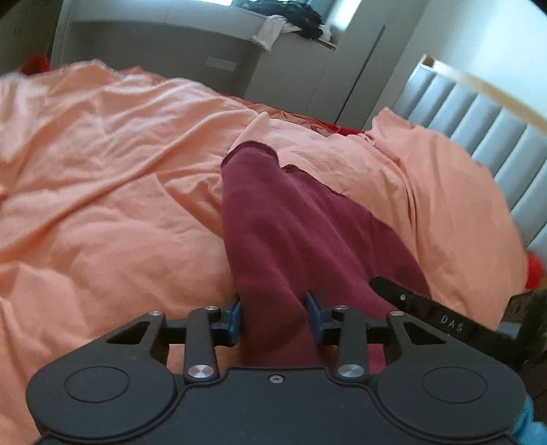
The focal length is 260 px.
Prompt: Estimate the camera's range to the spot at pixel (x=456, y=69). (in cm) Leave out the unit.
Response: 94.4

Prompt: how far away is the spot at pixel (x=61, y=248) from the camera in this shot
(in cm) Leave out the unit.
Response: 15.4

Prompt: Camera distance of the spot at pixel (x=318, y=71)? (in cm) Leave out the unit.
Response: 152.3

Prompt: If you stretched a string from the spot at pixel (x=456, y=69) straight to the spot at pixel (x=61, y=248), how long would it be? (in cm) Leave out the unit.
Response: 171.0

Prompt: depth of the spot at pixel (x=395, y=196)
(in cm) Leave out the unit.
Response: 43.0

Prompt: How far is the spot at pixel (x=300, y=324) from where the picture was taken? (in cm) Leave out the unit.
Response: 13.1

